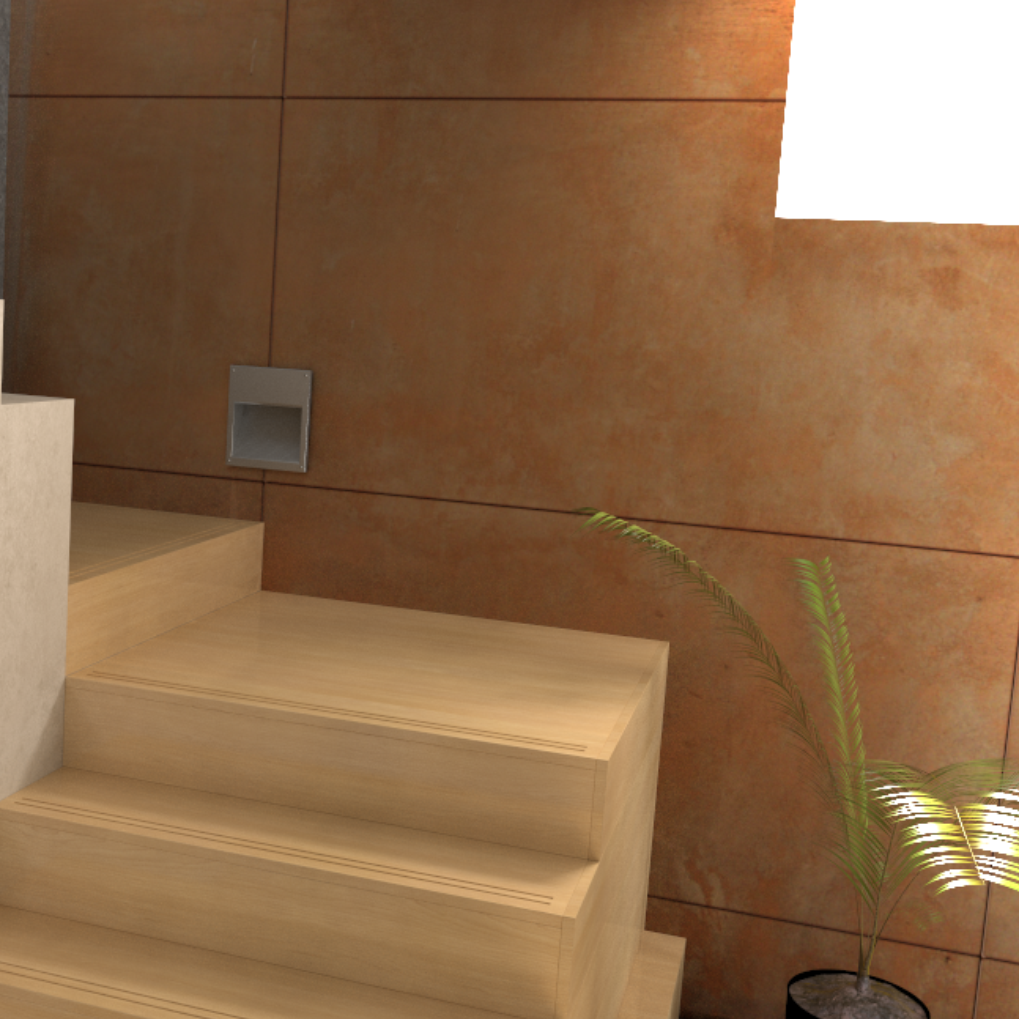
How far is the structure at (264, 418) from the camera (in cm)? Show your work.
Edge pixels: (269, 367), (269, 469)
Real size ~ 26.6 cm
Size in the image = 469 - 367 = 102 px
Focal length ~ 1400 px
Distance = focal length * real size / size in the image = 1400 * 26.6 / 102 = 365.1 cm
